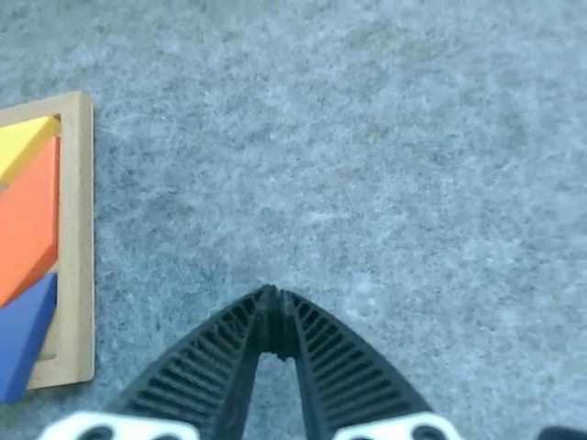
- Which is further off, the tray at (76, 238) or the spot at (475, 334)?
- The tray at (76, 238)
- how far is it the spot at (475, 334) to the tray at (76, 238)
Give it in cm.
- 15.0 centimeters
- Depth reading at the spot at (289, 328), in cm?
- 11.6 centimeters
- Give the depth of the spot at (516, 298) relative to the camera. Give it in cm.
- 13.7 centimeters
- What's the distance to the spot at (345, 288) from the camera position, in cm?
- 14.7 centimeters
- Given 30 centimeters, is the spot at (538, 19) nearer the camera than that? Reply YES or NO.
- YES
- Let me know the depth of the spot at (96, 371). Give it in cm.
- 15.5 centimeters
